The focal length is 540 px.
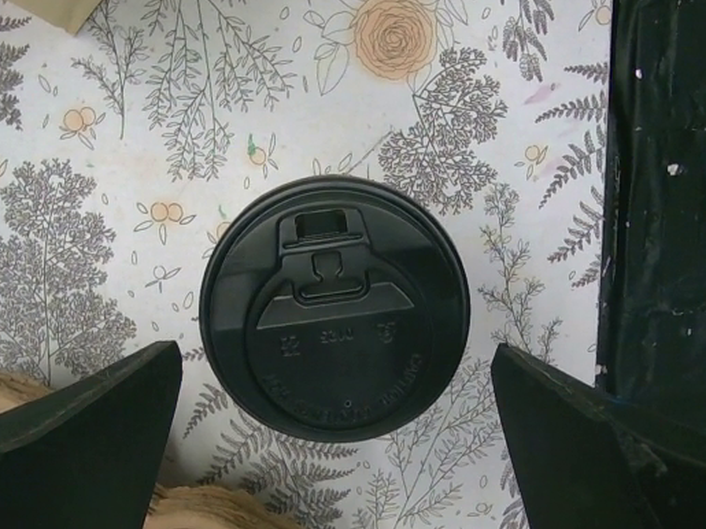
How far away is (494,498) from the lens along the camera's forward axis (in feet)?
0.999

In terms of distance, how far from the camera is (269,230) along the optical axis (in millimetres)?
161

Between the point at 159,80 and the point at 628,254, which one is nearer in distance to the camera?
the point at 159,80

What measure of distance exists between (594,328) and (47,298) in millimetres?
295

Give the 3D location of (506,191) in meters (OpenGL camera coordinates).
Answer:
(0.079, 0.038, -0.281)

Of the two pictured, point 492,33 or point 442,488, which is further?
point 442,488

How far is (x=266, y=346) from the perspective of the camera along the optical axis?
16.8 cm

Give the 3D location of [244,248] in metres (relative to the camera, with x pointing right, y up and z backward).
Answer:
(-0.033, 0.005, -0.162)

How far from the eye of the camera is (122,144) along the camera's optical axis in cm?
27.2

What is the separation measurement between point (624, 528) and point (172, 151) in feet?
0.831

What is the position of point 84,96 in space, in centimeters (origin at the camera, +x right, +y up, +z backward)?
(-13.4, 8.4, -26.8)

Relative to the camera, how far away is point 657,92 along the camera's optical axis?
280mm

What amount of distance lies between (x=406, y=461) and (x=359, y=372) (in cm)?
15.2

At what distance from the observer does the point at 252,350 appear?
0.553 ft

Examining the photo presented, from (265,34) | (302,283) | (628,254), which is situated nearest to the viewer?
(302,283)

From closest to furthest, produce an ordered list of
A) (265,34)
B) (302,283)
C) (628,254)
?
1. (302,283)
2. (265,34)
3. (628,254)

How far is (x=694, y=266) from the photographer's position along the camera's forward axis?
0.958 ft

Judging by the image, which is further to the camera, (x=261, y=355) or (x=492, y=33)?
(x=492, y=33)

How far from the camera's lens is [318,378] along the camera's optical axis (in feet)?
0.561

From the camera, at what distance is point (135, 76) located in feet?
0.877

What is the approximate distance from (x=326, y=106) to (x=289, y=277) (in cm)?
13.6

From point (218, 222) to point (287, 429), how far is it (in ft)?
0.449

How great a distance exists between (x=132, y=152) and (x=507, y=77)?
0.192 metres
